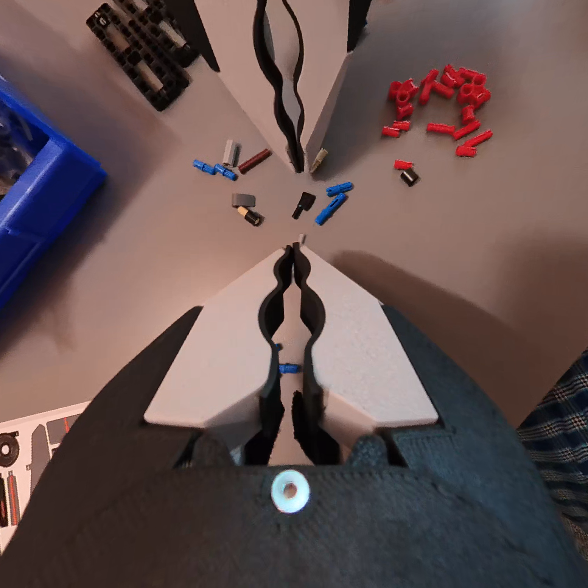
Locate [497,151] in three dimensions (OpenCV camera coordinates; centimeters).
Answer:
(11.9, -8.5, 17.5)

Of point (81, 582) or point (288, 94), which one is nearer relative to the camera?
point (81, 582)

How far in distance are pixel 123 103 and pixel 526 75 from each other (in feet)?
0.90

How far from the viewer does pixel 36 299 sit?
9.06 inches

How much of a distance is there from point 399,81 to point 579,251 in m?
0.14

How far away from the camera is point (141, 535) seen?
0.05 meters

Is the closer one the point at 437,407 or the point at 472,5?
the point at 437,407

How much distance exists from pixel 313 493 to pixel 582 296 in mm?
190

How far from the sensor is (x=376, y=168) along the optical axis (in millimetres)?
188

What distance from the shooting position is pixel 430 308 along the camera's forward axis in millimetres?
177

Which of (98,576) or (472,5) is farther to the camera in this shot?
(472,5)

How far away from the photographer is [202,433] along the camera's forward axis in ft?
0.21

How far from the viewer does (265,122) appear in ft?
0.48

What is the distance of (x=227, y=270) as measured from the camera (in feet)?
0.67

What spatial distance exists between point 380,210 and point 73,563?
188mm

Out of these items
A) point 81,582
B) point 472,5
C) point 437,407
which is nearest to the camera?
point 81,582

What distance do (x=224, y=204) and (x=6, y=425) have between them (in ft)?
0.74

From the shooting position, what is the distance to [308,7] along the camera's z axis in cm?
11.0

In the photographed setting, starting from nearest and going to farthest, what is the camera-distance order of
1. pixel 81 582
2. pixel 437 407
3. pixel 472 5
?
pixel 81 582, pixel 437 407, pixel 472 5

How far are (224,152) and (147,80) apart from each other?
0.09 metres

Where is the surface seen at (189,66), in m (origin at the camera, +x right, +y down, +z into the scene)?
(-0.078, -0.171, 0.218)

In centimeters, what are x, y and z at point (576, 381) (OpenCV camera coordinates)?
(20.9, 6.3, 23.0)

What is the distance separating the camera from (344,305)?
96 millimetres
